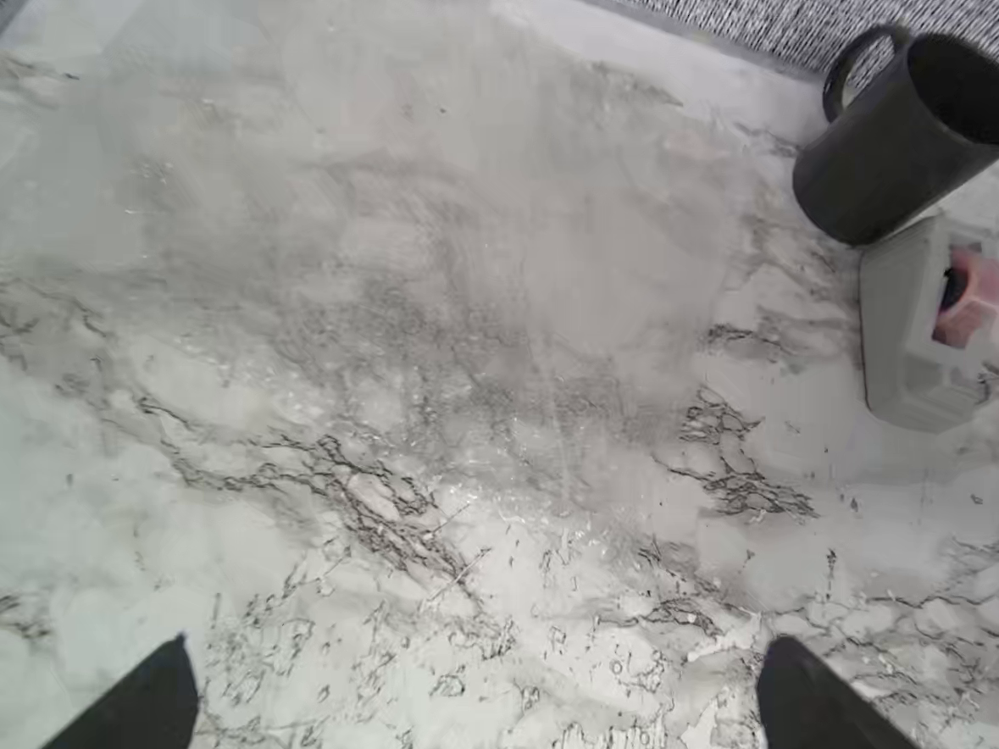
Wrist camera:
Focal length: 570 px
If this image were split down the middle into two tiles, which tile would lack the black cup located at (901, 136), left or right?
Left.
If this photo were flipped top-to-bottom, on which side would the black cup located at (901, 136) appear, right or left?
Right.
